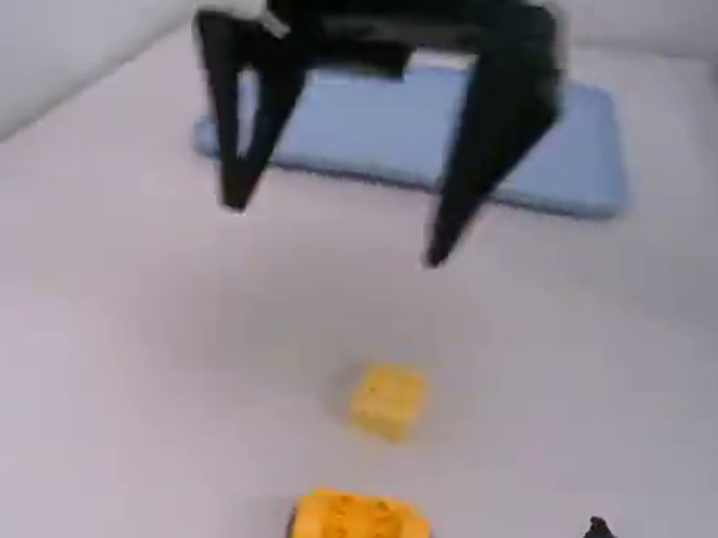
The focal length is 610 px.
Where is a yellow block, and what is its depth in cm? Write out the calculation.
Location: (391, 400)
Endpoints: (376, 435), (399, 365)
Span in the image = √((399 - 376)² + (435 - 365)²) = 74 px
Real span ≈ 4.0 cm
Depth = focal length × real span / span in the image = 610 × 4.0 / 74 = 33.0 cm
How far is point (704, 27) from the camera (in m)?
0.75
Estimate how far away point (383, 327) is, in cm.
38.7
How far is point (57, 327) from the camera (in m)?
0.39
